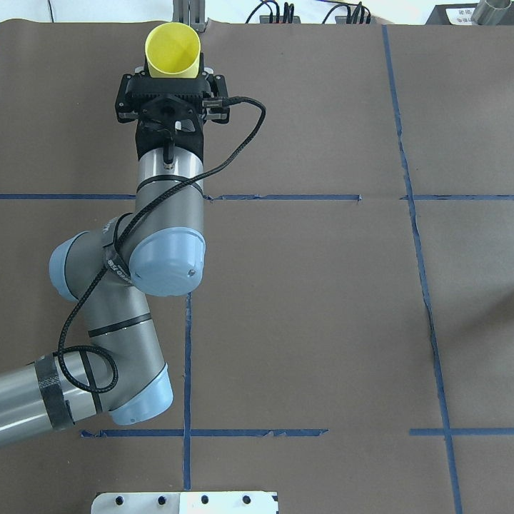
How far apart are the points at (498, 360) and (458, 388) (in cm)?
8.2
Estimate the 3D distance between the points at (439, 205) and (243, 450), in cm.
54.8
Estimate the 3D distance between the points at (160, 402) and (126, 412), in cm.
3.8
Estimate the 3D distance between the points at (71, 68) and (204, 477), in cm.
78.9
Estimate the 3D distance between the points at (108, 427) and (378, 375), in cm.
43.0
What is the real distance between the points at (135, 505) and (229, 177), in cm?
55.6
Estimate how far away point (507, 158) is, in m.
0.94
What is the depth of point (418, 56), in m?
1.01
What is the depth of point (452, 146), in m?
0.94
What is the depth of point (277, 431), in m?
0.76
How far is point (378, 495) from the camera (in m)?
0.73
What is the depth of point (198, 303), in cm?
82.8
